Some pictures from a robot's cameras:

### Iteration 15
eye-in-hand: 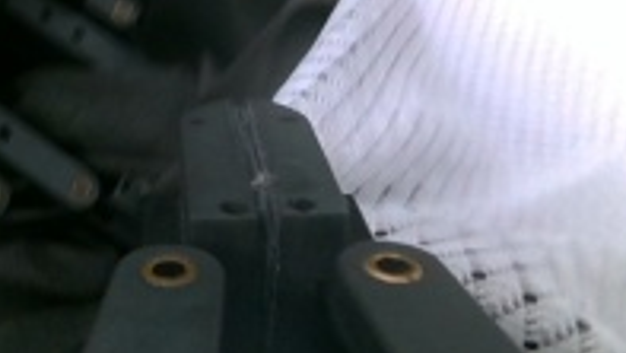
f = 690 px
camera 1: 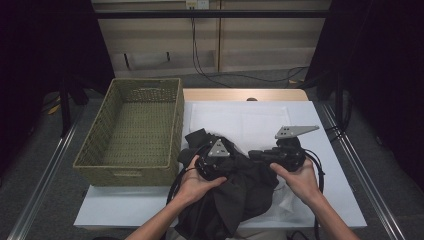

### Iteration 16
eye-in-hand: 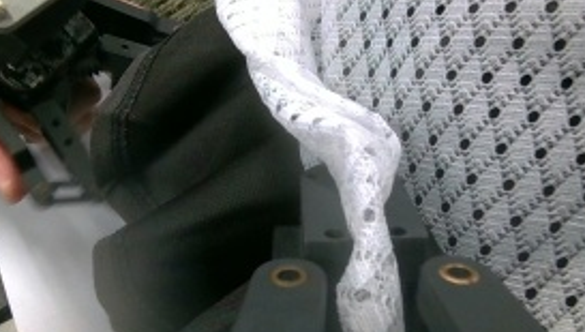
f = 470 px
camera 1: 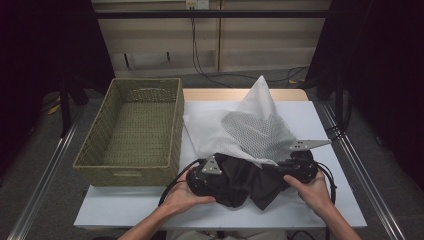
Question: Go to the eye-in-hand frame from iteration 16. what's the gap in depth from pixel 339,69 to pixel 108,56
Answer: 7.3 centimeters.

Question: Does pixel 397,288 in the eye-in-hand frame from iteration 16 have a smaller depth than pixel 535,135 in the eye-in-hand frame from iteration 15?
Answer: Yes.

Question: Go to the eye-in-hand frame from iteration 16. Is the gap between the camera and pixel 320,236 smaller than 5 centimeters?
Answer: No.

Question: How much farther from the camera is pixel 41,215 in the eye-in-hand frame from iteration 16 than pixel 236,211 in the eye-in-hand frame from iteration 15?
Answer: 19.1 centimeters.

